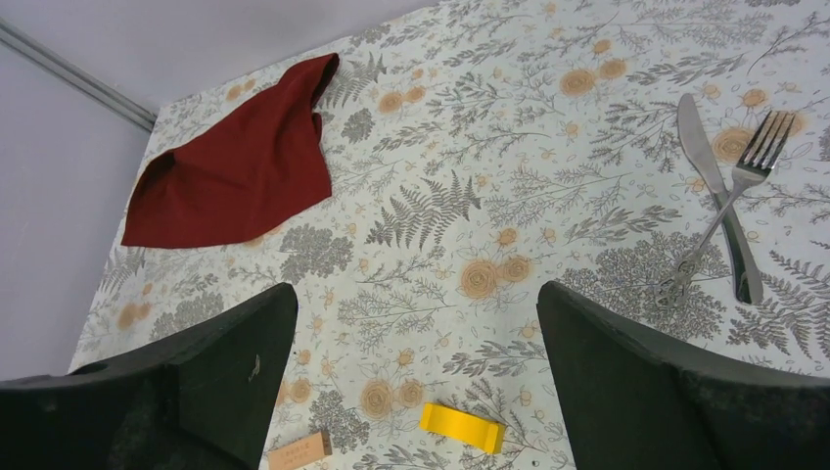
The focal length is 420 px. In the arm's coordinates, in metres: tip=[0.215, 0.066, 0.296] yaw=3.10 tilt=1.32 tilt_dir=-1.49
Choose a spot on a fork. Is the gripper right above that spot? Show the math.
Fork: pixel (759, 157)
Going straight down, the gripper lands at: (554, 376)
Error right in the picture ≈ 0.209 m
Error up in the picture ≈ 0.184 m
Picture right, in the arm's axes = (cos(yaw), sin(yaw)) = (cos(3.10), sin(3.10)) = (-0.999, 0.042)
Picture up, in the arm's axes = (-sin(yaw), cos(yaw)) = (-0.042, -0.999)
Move = error right × picture right + error up × picture up = 0.209 × (-0.999, 0.042) + 0.184 × (-0.042, -0.999) = (-0.217, -0.175) m
Goal = tip + move = (0.215, 0.066) + (-0.217, -0.175) = (-0.002, -0.109) m
Distance to move = √((-0.217)² + (-0.175)²) = 0.279 m
Lined up (within 0.02 m)? 0.279 ≥ 0.02, so no
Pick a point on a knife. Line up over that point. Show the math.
Knife: pixel (748, 284)
Going straight down, the gripper lands at: (554, 376)
Error right in the picture ≈ 0.169 m
Error up in the picture ≈ 0.066 m
Picture right, in the arm's axes = (cos(yaw), sin(yaw)) = (cos(3.10), sin(3.10)) = (-0.999, 0.042)
Picture up, in the arm's axes = (-sin(yaw), cos(yaw)) = (-0.042, -0.999)
Move = error right × picture right + error up × picture up = 0.169 × (-0.999, 0.042) + 0.066 × (-0.042, -0.999) = (-0.172, -0.059) m
Goal = tip + move = (0.215, 0.066) + (-0.172, -0.059) = (0.043, 0.007) m
Distance to move = √((-0.172)² + (-0.059)²) = 0.182 m
Lined up to begin with (within 0.02 m)? 0.182 ≥ 0.02, so no
